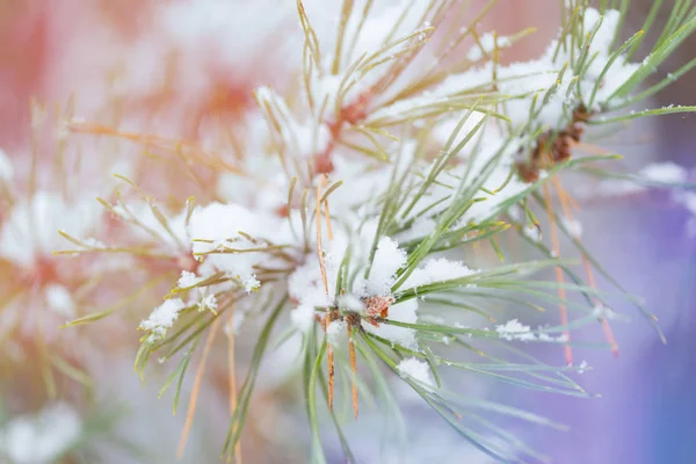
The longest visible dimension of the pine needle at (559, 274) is 2 in.
